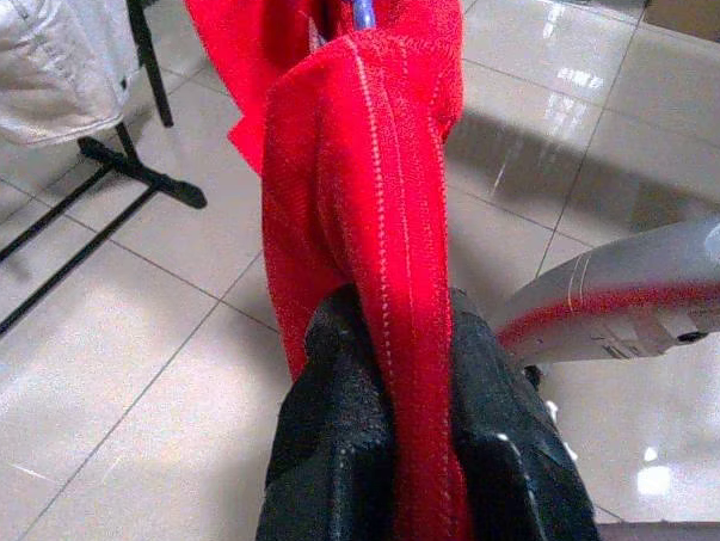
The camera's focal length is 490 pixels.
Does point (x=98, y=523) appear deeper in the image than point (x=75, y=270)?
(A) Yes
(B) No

B

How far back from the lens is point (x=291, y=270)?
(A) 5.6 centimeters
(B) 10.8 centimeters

B

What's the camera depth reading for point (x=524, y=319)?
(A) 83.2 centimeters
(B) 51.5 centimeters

B

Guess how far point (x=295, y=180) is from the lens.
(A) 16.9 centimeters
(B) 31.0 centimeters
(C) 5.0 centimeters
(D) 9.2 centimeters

D

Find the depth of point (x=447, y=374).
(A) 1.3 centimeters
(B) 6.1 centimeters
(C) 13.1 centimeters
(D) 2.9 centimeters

B

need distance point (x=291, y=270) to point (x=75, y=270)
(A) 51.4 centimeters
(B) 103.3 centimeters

B

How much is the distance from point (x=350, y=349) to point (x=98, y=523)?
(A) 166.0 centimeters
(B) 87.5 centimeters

B

